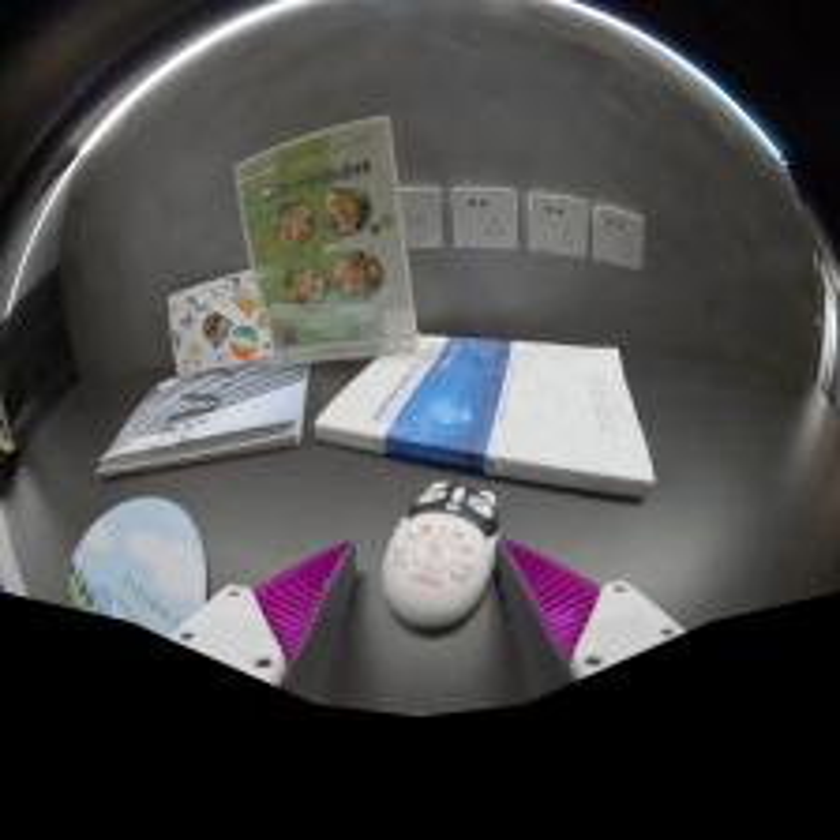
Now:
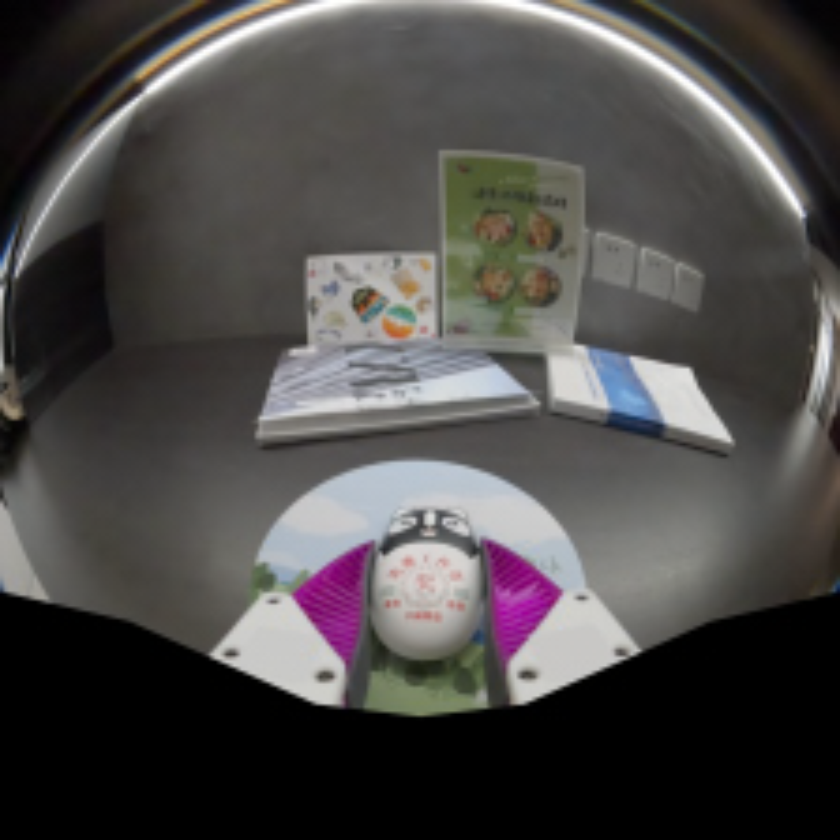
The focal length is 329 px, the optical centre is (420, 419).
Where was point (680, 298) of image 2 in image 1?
[607, 252]
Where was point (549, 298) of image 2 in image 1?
[371, 287]
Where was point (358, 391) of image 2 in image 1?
[166, 427]
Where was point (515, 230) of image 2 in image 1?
[314, 219]
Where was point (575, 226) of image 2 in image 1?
[387, 190]
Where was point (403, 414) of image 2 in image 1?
[171, 451]
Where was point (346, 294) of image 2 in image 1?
[199, 323]
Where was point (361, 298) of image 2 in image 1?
[211, 324]
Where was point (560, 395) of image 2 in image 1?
[325, 419]
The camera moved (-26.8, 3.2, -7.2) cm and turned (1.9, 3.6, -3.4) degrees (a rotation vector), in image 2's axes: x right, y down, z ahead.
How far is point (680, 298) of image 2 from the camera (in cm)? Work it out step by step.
Same point in image 1: (607, 252)
Lens distortion: too large to triangulate
Estimated depth ≈ 46.8 cm
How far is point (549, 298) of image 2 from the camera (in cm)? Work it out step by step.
Same point in image 1: (371, 287)
Lens distortion: too large to triangulate
Estimated depth ≈ 44.4 cm
